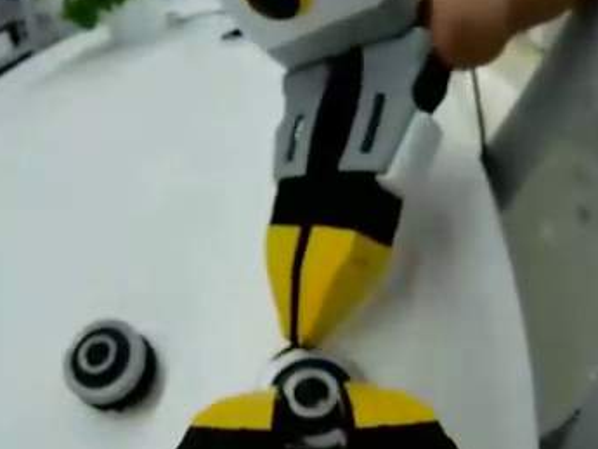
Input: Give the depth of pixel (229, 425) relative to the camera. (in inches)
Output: 3.2 in
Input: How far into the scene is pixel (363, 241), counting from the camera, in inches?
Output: 5.0 in
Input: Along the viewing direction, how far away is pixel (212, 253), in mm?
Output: 205 mm
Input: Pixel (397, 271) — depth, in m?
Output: 0.187 m
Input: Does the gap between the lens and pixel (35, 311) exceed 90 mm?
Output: Yep
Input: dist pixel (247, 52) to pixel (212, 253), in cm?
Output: 39.9 cm
